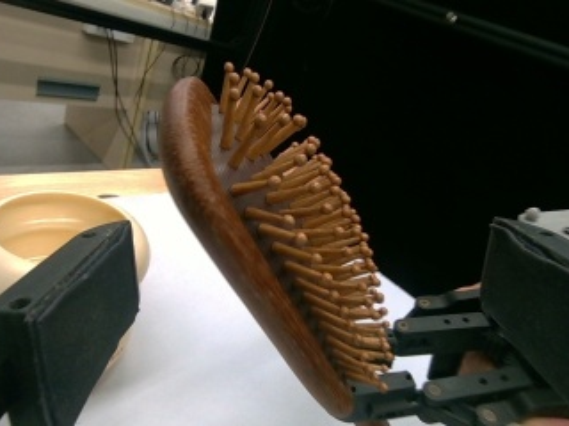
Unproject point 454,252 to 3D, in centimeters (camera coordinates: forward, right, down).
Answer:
(119.8, 51.8, 12.3)

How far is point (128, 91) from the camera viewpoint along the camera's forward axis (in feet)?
4.876

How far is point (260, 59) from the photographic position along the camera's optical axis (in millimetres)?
1394

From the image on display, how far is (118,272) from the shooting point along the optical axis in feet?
0.272

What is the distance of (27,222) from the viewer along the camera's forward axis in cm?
23.1

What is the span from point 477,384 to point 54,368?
17.5 cm

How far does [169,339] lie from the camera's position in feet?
1.006

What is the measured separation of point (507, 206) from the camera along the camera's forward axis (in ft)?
3.568

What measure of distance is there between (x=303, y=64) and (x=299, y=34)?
10.8 centimetres

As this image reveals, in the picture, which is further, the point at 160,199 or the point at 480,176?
the point at 480,176

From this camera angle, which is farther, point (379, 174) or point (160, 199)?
point (379, 174)

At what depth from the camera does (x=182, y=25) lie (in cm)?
147.4

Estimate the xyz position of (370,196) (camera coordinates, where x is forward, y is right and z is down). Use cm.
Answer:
(137.7, 30.3, -5.9)

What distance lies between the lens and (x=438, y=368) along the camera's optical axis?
0.738ft

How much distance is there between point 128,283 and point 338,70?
4.676ft

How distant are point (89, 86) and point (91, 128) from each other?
41.4 centimetres

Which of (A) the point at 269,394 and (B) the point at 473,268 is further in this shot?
(B) the point at 473,268

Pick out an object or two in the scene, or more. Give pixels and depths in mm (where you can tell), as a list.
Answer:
- brush [230, 231]
- cream pot [32, 235]: 234 mm
